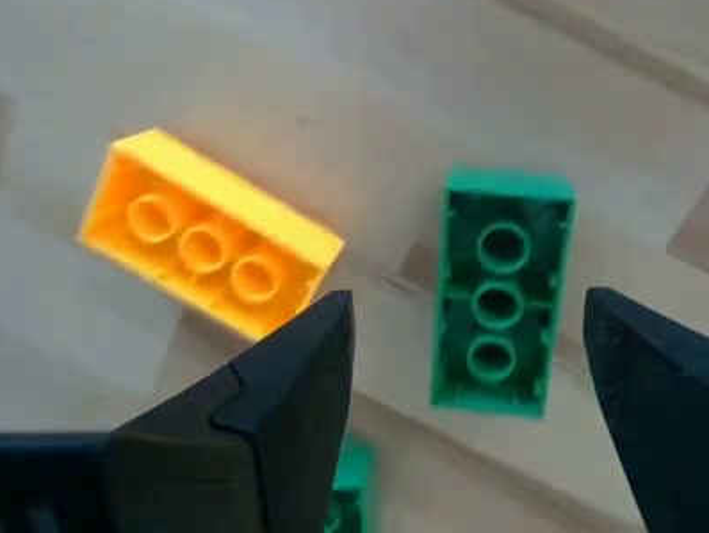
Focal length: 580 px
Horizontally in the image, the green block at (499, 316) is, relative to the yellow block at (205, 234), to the right.
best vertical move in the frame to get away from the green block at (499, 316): up
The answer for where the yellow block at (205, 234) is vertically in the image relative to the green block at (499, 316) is up.
